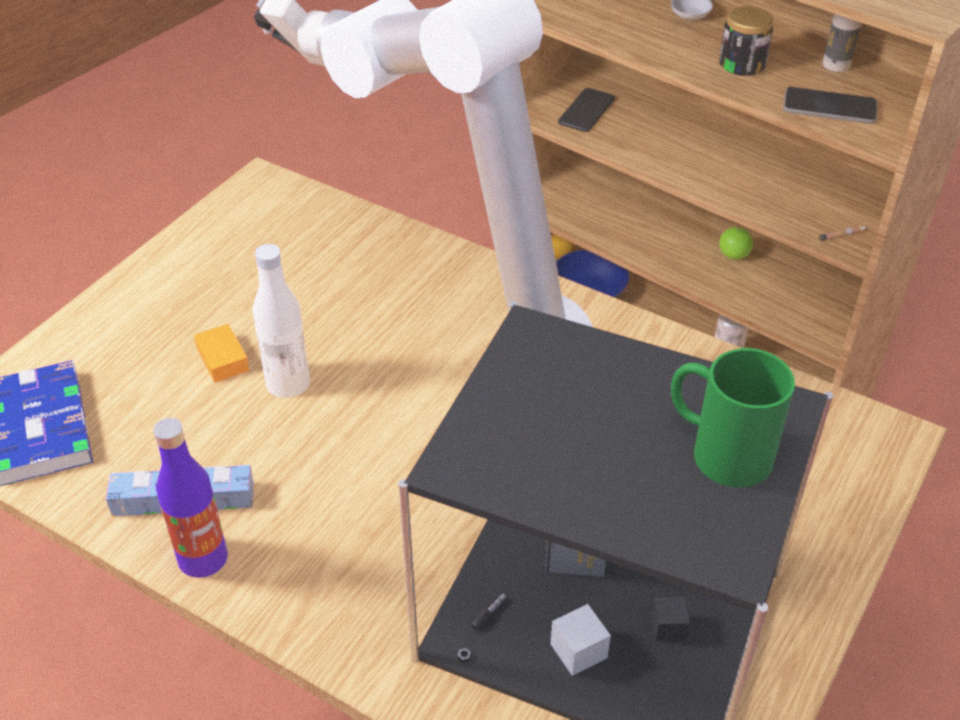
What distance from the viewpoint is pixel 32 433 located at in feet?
5.05

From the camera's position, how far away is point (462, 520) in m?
1.48

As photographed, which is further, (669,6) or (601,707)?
(669,6)

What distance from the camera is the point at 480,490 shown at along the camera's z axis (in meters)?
1.11

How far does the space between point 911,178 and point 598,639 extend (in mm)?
1143

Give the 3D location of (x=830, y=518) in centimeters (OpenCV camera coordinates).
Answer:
(43.3, 19.6, 147.9)

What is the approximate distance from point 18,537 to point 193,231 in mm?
1095

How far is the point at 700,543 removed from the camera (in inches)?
42.16

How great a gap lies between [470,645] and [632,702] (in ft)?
0.62

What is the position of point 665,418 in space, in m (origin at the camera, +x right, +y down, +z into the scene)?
(0.183, 0.058, 1.179)

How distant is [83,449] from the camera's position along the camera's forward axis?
152.1 centimetres

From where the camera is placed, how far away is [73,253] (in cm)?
330.1

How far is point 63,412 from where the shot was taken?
5.138 ft

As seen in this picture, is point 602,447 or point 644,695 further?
point 644,695

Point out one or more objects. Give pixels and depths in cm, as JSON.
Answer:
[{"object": "plug", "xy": [486, 613], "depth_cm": 135.3}, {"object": "mug", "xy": [734, 426], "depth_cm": 106.3}]

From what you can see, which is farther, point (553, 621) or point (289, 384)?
point (289, 384)

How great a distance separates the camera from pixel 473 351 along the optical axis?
5.537 ft

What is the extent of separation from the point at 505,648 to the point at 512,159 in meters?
0.55
